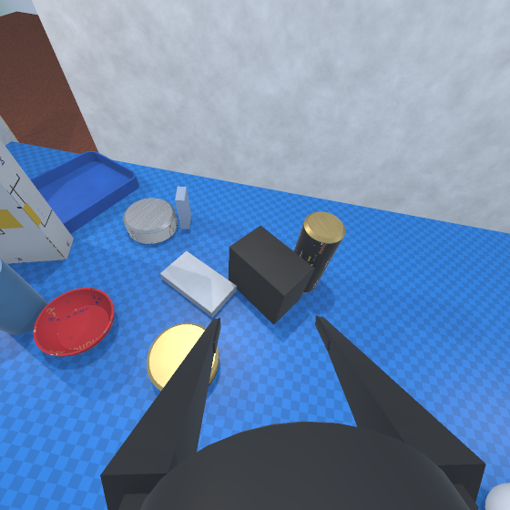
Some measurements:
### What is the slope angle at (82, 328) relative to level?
0 deg

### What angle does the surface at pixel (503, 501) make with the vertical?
13 deg

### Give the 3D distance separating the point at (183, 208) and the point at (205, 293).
15 centimeters

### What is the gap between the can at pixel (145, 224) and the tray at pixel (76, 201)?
6 centimeters

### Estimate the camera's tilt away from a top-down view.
37 deg

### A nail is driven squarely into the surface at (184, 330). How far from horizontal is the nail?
89 deg

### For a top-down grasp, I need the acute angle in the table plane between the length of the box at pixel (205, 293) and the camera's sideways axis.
36 deg

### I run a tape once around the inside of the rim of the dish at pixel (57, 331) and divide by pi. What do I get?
9 centimeters

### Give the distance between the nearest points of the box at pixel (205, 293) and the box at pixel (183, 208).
6 centimeters

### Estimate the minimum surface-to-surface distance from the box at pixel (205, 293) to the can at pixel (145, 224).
5 centimeters

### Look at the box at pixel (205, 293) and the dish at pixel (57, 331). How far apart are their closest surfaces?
7 centimeters

